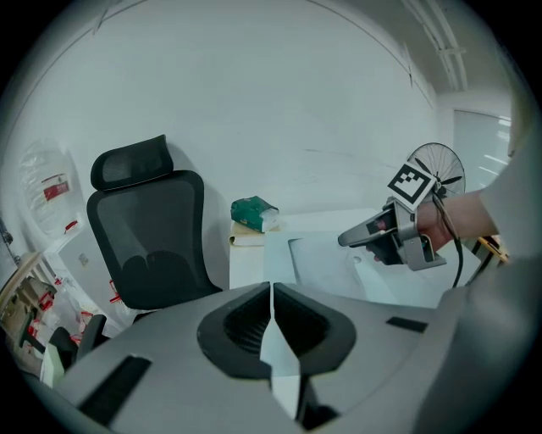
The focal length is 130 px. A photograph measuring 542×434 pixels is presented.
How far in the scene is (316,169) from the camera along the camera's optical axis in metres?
0.61

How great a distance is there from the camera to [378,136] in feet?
2.06

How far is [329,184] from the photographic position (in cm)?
66.1

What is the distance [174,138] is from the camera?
401mm

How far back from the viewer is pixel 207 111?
1.294 feet

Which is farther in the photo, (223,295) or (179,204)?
(179,204)

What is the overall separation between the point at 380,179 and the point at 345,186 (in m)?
0.41

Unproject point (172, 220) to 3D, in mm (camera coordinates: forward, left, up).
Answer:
(414, 367, -11)

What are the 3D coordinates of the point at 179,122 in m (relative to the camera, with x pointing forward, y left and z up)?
(0.379, 0.366, 0.386)

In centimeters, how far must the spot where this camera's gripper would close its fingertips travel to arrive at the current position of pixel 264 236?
24.7

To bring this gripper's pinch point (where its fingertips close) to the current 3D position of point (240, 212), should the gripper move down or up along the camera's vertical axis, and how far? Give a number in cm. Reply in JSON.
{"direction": "up", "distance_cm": 7.2}

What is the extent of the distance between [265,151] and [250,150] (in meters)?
0.07

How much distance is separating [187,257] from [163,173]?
0.33 meters

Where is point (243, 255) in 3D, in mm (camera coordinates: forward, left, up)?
(371, 80, -113)

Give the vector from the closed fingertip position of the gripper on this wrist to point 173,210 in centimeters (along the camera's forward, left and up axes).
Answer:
(30.0, 36.8, 8.1)

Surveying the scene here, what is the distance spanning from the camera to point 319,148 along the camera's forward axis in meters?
0.57

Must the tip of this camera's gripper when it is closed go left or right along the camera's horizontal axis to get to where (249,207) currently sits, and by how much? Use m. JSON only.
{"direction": "left", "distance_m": 0.072}

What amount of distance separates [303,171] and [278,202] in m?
0.20

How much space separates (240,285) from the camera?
28.2 cm

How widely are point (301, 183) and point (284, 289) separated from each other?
1.960 feet

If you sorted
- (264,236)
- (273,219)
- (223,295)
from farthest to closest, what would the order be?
(273,219) > (264,236) > (223,295)

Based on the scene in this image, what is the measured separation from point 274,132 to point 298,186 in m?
0.28

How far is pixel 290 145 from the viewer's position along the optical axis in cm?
53.7

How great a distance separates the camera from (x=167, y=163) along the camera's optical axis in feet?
1.13

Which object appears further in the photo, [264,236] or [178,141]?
[178,141]

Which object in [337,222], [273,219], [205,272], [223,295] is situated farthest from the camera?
[337,222]
